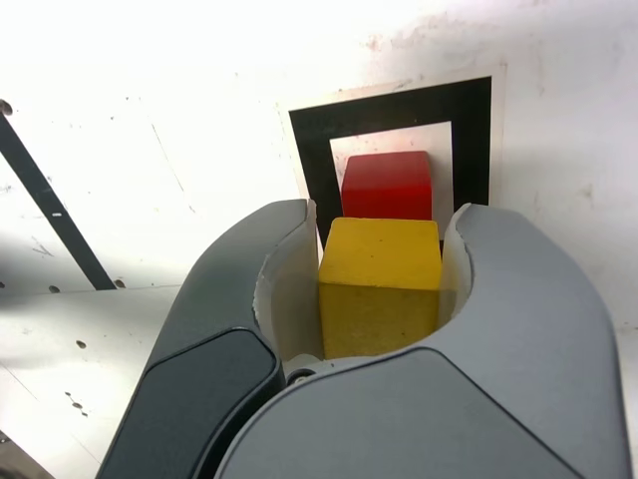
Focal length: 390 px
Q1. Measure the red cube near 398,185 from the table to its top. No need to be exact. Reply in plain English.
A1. Its top is 0.04 meters up.

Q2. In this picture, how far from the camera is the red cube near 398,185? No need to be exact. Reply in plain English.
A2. I'd estimate 0.17 meters.

